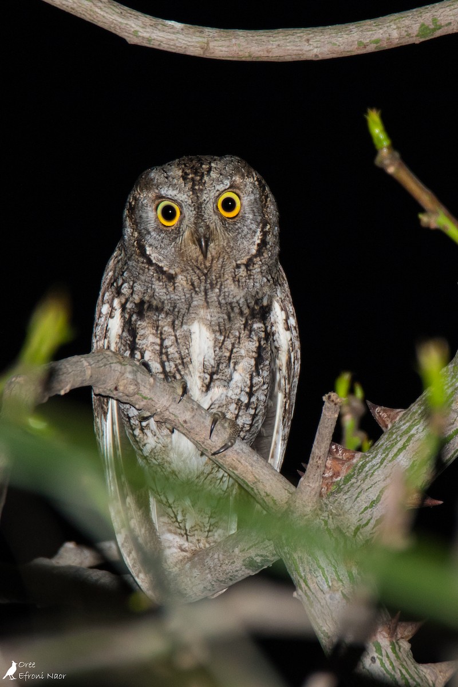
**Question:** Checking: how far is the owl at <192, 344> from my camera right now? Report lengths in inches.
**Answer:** Around 15.9 in

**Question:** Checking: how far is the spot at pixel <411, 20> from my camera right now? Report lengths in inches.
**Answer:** Around 11.6 in

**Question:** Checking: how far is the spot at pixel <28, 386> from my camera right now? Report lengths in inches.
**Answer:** Around 8.1 in

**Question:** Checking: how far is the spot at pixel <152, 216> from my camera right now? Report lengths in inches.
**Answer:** Around 16.0 in

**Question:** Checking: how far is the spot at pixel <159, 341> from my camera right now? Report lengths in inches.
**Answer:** Around 15.9 in

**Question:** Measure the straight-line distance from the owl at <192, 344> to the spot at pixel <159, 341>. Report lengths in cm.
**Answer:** Around 1.4 cm

